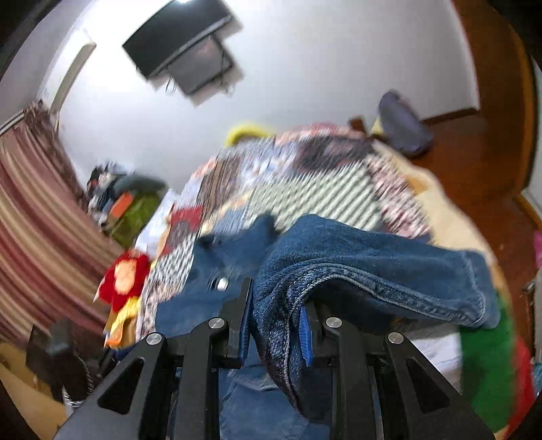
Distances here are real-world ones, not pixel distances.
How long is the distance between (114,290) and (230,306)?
33.46 inches

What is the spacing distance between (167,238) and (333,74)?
140.1cm

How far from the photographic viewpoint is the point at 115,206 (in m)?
1.300

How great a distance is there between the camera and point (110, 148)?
1414mm

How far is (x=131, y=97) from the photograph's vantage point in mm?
1127

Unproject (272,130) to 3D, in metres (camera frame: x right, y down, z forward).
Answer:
(-0.003, -0.722, 1.422)

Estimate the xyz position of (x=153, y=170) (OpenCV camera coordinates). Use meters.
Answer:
(-1.091, -0.530, 1.627)

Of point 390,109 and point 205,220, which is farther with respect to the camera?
point 390,109

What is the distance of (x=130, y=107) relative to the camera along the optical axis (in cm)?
118.2

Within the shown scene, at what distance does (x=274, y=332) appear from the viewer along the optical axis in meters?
0.088

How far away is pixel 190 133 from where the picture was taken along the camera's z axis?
4.642 feet

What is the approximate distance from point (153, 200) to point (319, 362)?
202.0 cm

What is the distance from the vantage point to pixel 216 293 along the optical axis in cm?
35.7

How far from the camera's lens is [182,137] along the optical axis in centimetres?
143.5

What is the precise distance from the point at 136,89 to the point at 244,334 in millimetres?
1845

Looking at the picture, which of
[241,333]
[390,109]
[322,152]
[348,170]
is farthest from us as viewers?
[390,109]

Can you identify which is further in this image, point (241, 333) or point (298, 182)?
point (298, 182)
